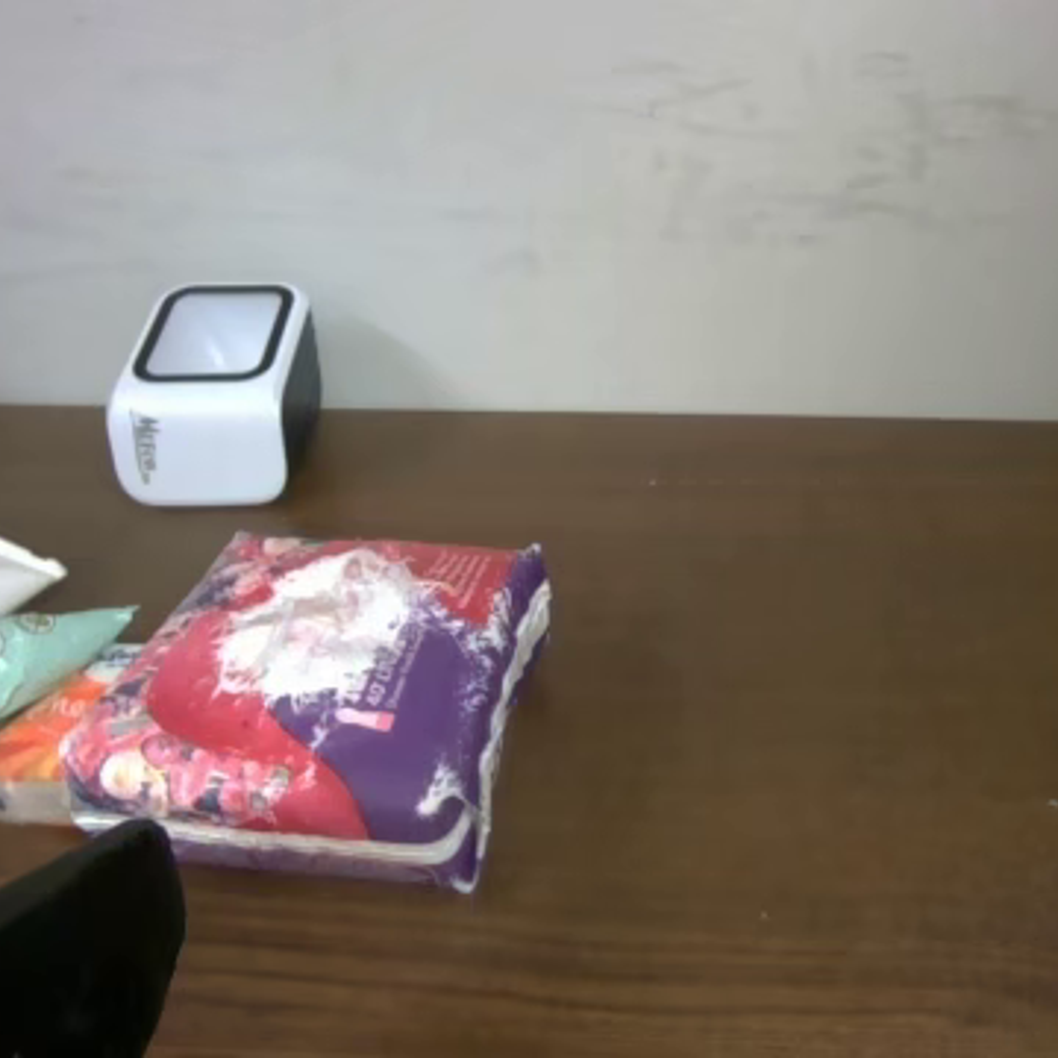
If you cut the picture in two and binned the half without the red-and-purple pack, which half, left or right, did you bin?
Right
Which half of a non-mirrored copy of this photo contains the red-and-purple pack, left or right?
Left
